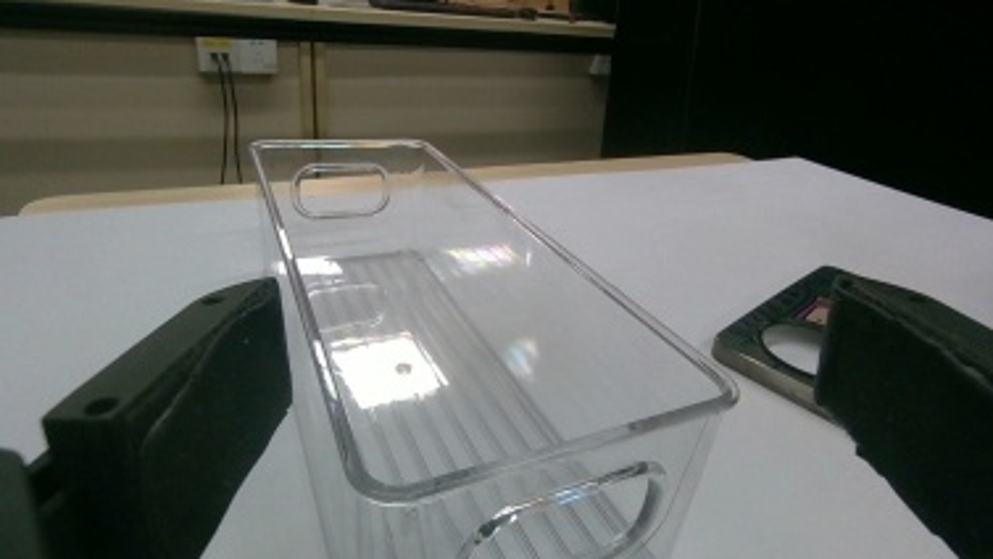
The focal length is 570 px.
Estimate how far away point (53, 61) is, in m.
1.169
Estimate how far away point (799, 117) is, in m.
1.398
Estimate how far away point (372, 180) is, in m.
0.346
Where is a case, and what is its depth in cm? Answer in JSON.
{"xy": [509, 407], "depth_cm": 24.5}
